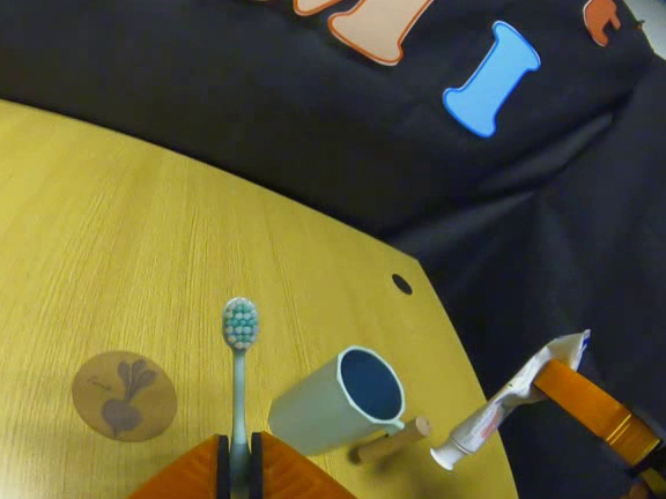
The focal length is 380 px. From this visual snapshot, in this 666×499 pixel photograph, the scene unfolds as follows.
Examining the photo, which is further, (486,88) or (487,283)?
(487,283)

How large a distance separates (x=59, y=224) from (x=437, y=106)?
0.622m

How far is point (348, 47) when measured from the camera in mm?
503

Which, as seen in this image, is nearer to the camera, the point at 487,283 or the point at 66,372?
the point at 66,372

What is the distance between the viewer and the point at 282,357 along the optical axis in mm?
365

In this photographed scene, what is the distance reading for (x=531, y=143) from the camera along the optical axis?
0.705m

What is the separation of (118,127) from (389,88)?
450 mm

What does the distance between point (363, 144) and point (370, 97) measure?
0.101m

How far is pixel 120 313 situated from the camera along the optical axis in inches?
11.04

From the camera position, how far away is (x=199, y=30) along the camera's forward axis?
42.5 centimetres

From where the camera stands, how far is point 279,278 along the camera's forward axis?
478mm

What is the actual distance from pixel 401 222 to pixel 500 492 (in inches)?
24.30

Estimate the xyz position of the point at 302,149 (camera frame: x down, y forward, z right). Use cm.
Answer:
(-19.8, 62.3, -4.6)

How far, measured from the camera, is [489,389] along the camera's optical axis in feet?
2.787

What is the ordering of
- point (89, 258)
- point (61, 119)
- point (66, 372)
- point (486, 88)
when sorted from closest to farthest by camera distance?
point (66, 372) → point (89, 258) → point (61, 119) → point (486, 88)

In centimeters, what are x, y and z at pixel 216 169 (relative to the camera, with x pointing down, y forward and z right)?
(-16.9, 63.0, -20.1)

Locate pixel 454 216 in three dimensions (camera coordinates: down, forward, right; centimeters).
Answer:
(-8.8, 80.7, 27.8)

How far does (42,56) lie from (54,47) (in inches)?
1.04

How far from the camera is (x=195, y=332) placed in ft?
1.047

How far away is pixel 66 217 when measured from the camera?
0.321 m

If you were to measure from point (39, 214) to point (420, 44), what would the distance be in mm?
617

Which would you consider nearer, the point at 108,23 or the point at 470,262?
the point at 108,23

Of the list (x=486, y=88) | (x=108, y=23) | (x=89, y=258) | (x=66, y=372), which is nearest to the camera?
(x=66, y=372)
